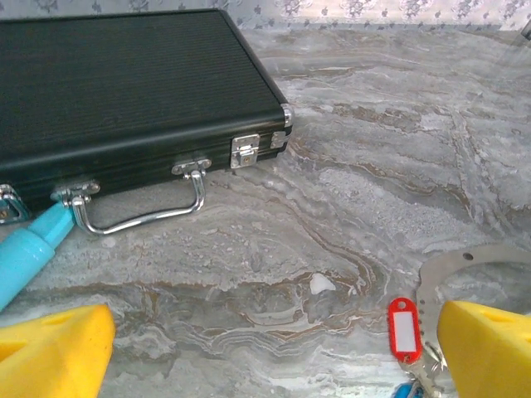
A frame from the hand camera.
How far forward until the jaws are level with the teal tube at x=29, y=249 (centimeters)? About 12.0 cm.
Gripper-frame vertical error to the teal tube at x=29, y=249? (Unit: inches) The TCP, moving up or down in gripper coordinates to center on the teal tube at x=29, y=249, needs to go 2.3 in down.
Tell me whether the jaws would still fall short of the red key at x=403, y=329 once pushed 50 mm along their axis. Yes.
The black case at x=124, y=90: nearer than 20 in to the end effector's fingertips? Yes.
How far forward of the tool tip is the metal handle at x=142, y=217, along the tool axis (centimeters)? Around 17.2 cm forward.
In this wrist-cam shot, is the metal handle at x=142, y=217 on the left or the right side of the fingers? Pretty sure it's left.
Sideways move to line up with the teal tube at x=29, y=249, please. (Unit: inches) 6.8 in left, roughly.
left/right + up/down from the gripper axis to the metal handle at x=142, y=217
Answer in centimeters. Move the gripper 11.1 cm left and 6.1 cm down.
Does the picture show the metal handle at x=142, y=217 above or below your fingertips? The metal handle at x=142, y=217 appears above the fingertips in the picture.
